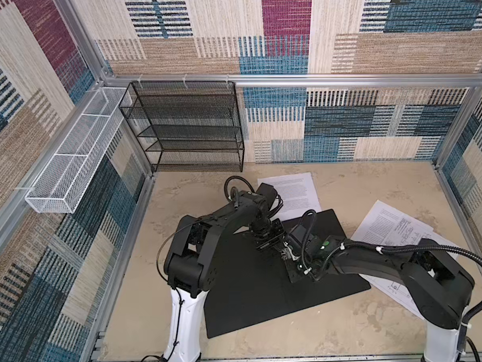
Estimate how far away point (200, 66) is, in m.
0.941
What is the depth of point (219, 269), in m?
0.610
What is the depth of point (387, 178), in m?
1.203
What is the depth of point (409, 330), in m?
0.833
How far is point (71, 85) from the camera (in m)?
0.833
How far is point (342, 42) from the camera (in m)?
0.896
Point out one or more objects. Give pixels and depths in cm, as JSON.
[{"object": "white wire mesh basket", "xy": [63, 185], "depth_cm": 72.0}, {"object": "black wire mesh shelf", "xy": [180, 126], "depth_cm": 112.6}]
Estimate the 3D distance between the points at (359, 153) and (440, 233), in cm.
43.6
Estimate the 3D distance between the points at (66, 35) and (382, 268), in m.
0.985
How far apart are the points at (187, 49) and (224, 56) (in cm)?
11.0
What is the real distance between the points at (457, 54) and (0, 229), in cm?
123.5
